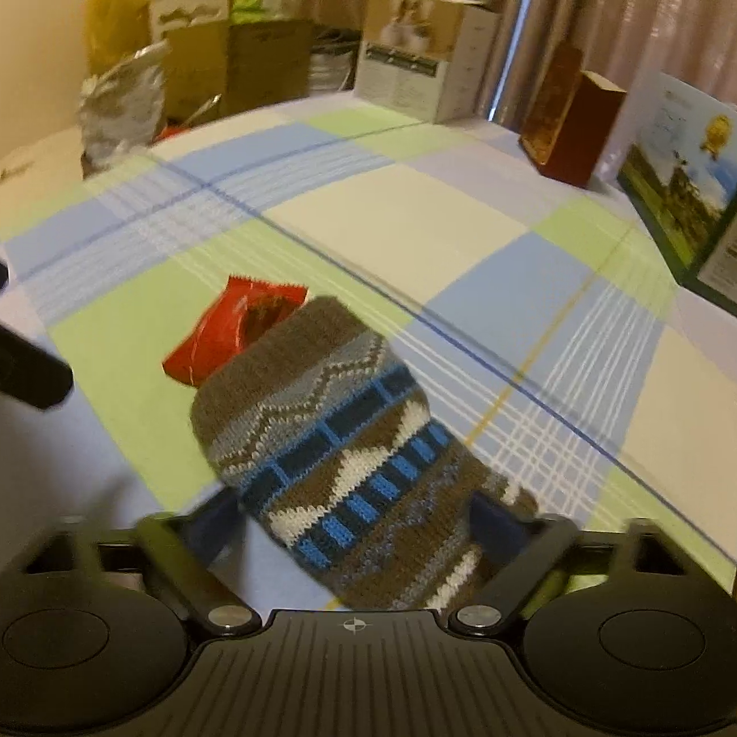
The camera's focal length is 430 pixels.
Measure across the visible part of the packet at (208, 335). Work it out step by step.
Real span: about 7.2 cm
Endpoints: (163, 371), (275, 283)
Span in pixels = sqrt((275 - 163)^2 + (371 - 283)^2) = 142 px
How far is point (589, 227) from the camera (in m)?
0.364
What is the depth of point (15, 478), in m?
0.152
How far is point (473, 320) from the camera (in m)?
0.251
